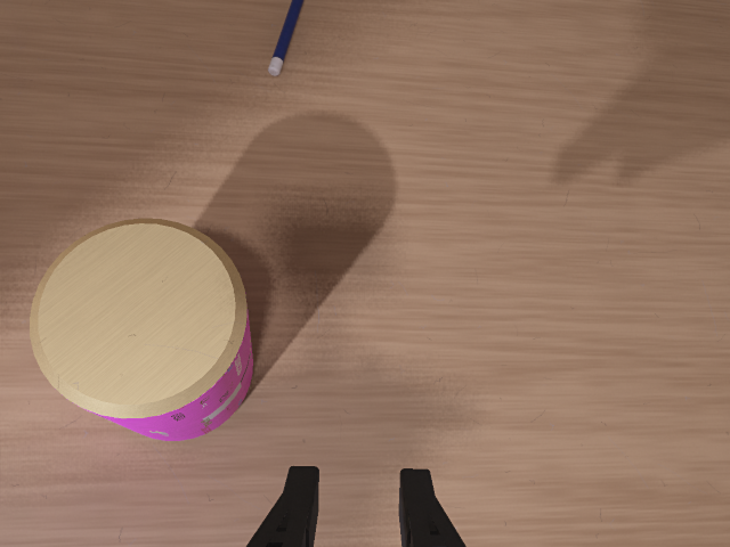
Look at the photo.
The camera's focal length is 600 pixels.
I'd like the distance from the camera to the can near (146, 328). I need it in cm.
21.0 cm
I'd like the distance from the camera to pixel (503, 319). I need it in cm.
35.1 cm
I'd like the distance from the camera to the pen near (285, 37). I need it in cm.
38.5 cm
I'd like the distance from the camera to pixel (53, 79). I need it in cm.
35.9 cm
